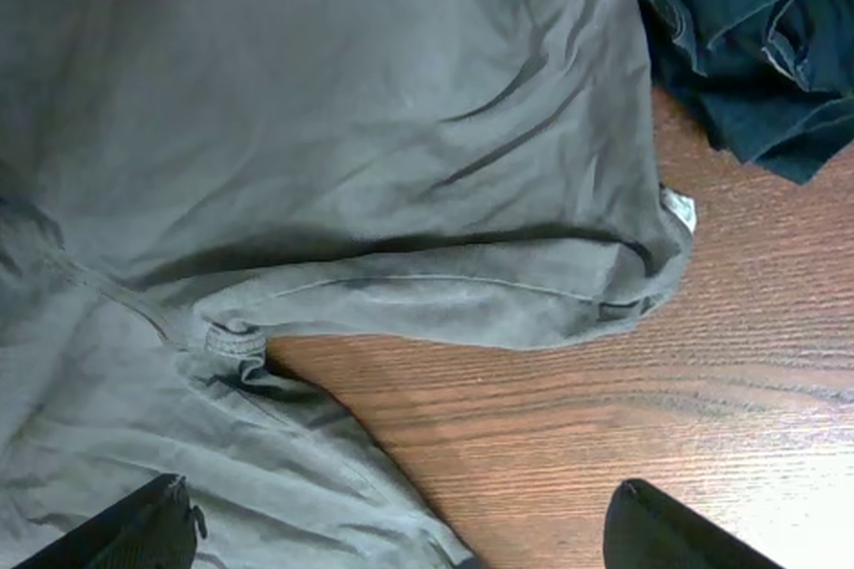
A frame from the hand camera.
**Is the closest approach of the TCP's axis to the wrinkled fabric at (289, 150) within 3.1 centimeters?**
No.

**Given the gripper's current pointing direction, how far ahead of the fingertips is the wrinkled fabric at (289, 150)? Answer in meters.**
0.23 meters.

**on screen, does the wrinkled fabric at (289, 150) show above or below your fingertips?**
Above.

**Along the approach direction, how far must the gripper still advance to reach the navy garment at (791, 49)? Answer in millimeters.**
152 millimeters.

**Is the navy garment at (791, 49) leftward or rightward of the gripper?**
Right.

